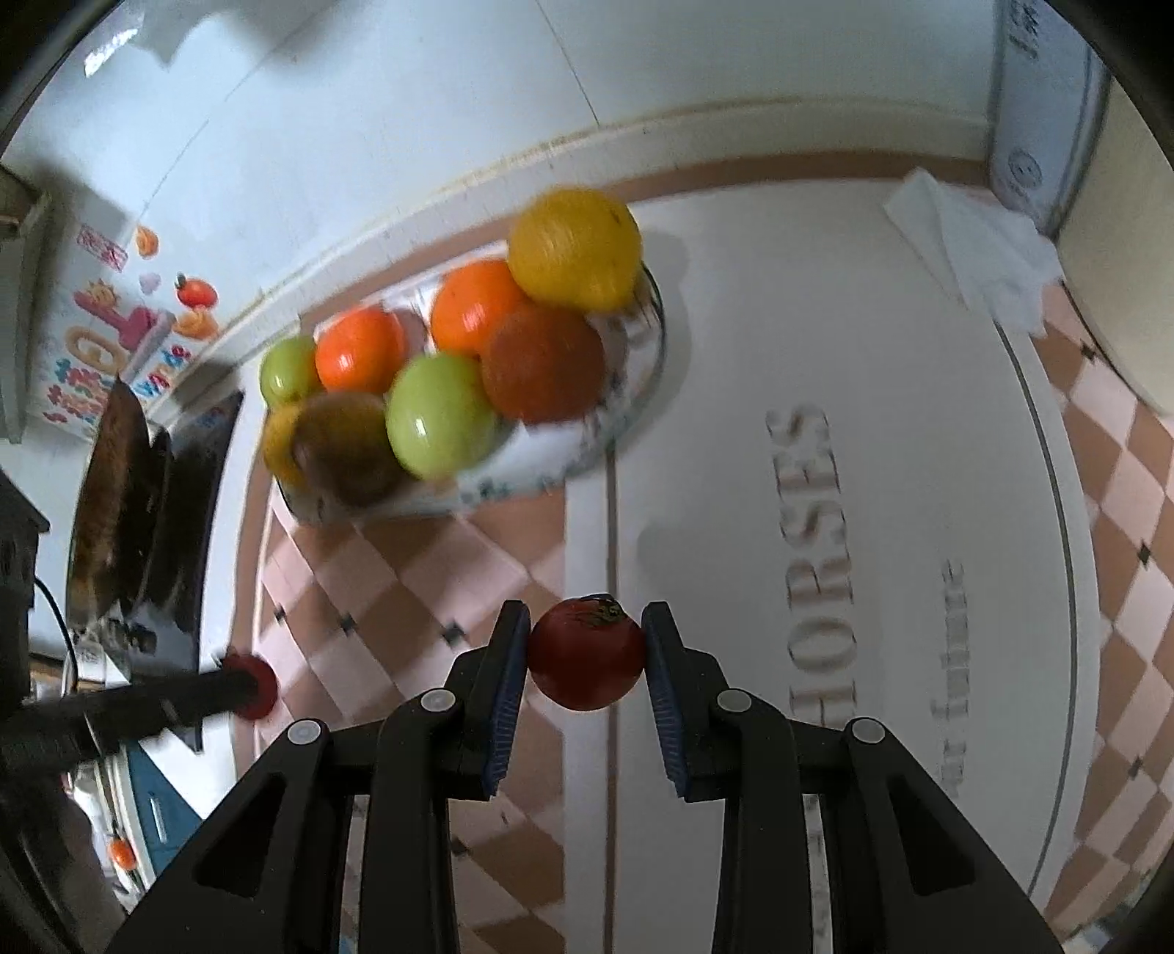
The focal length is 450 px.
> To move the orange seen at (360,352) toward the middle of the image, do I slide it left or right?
right
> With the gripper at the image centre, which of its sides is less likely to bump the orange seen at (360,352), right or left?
right
